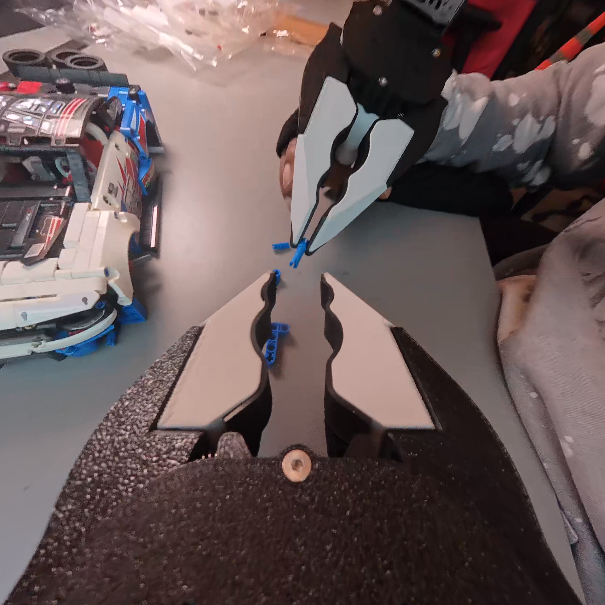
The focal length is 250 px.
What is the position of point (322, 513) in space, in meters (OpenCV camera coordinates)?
(0.004, 0.038, 0.045)

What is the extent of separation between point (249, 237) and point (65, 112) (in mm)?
150

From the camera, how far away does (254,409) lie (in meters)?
0.069

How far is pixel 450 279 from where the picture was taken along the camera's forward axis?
243mm

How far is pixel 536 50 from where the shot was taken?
99.41 inches

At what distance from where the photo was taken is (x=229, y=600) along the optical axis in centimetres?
3.7

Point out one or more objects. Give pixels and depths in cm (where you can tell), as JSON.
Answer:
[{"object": "blue beam", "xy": [274, 343]}, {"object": "pin", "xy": [298, 253], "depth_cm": 15.2}, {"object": "toy car", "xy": [65, 209], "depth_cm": 16.3}, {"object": "grey table", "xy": [212, 212], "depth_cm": 24.7}]

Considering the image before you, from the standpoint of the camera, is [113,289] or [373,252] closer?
[113,289]

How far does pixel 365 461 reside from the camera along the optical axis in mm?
52

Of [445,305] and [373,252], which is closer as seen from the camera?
[445,305]

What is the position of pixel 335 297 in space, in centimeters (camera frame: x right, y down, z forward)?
(1.5, -0.2, 11.3)

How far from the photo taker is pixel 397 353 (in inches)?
3.33

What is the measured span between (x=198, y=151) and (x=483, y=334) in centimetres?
34.9

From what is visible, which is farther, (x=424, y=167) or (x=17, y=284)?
(x=424, y=167)

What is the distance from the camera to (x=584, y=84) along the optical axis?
0.236 metres

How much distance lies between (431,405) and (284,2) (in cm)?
64.8

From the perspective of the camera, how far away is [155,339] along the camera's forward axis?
17.8cm

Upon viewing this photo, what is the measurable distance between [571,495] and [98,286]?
303 millimetres
